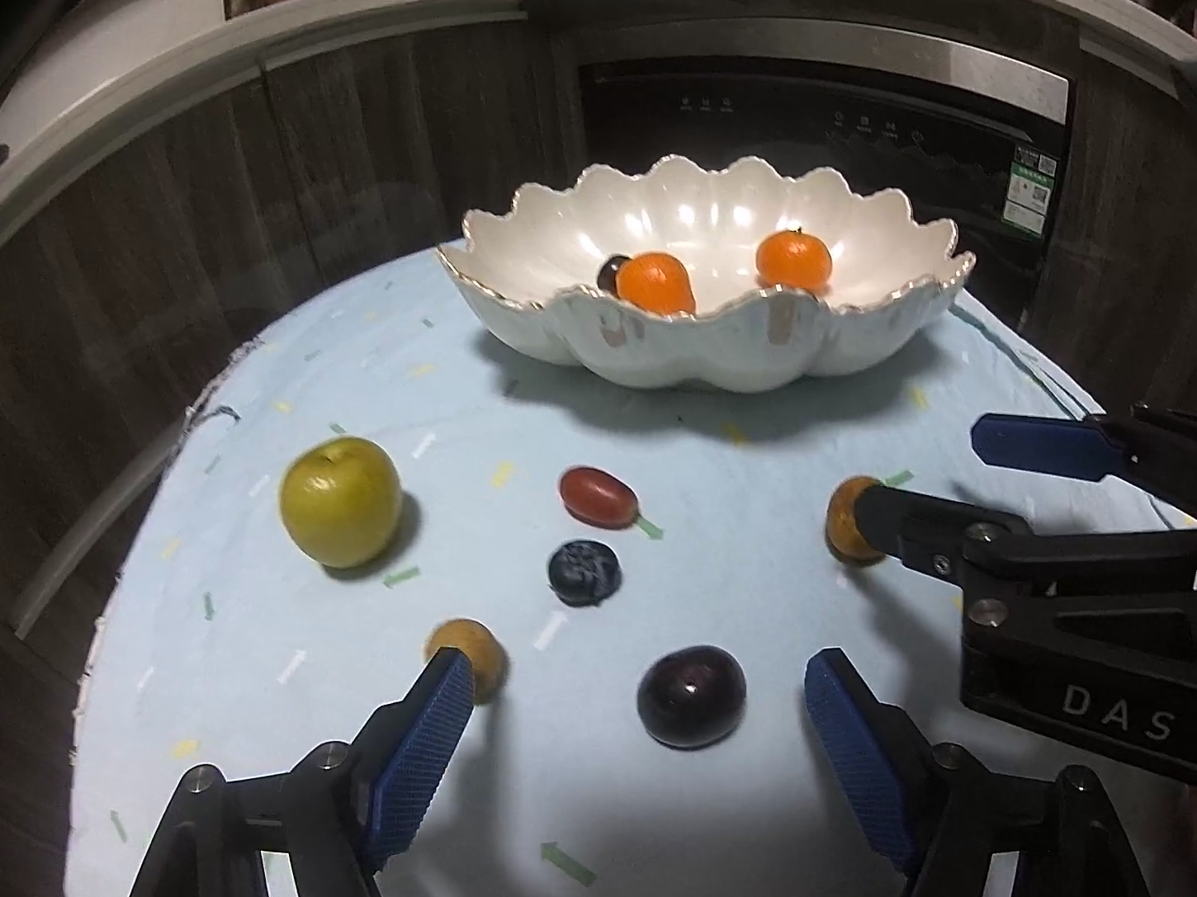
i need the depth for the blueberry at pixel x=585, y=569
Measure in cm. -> About 15.0 cm from the camera.
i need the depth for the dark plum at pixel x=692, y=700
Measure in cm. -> About 11.3 cm from the camera.
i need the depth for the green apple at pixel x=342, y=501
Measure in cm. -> About 14.8 cm from the camera.
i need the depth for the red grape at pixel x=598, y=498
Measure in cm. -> About 17.2 cm from the camera.
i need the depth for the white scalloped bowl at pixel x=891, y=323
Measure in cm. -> About 16.2 cm from the camera.
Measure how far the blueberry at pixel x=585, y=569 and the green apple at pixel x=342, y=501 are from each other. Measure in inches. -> Approximately 3.4 in.
